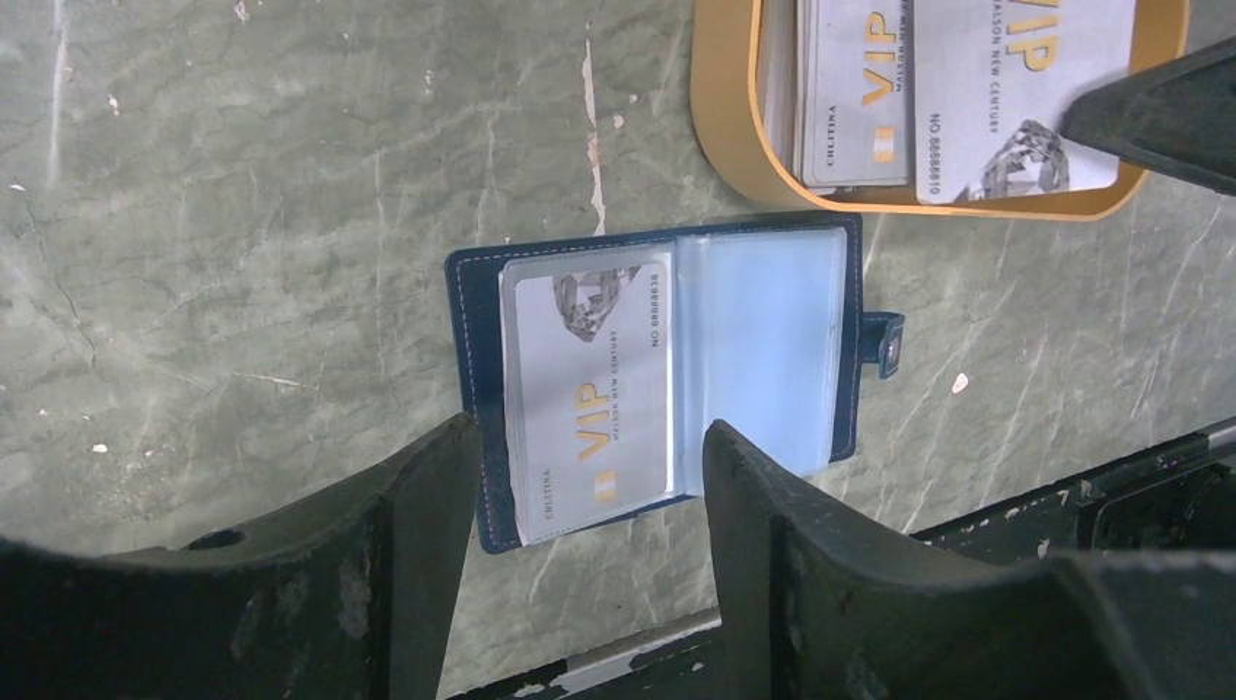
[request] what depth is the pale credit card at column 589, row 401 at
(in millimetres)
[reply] 207
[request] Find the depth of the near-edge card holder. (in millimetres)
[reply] 229
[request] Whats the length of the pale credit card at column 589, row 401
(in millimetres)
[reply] 92
